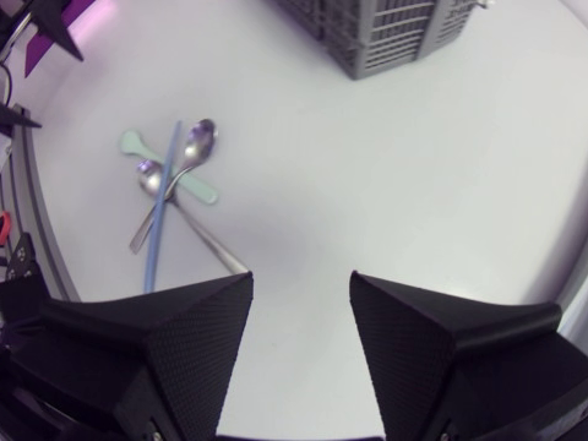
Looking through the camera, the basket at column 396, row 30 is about 0.159 m away.
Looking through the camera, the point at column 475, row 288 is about 0.178 m away.
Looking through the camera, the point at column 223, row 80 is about 0.231 m away.
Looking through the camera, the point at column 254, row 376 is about 0.189 m away.
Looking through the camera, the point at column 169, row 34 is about 0.255 m away.
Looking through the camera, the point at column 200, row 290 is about 0.087 m away.
